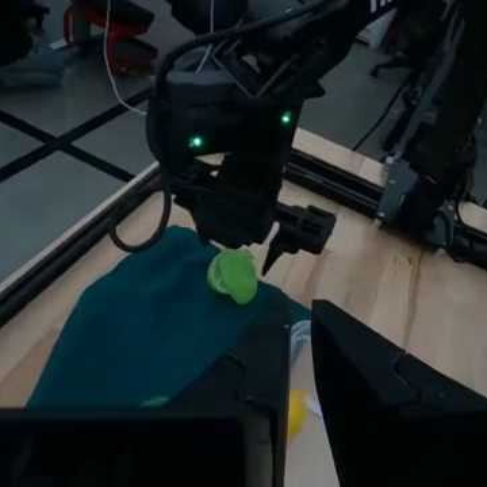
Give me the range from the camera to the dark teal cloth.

Approx. 46.0 cm

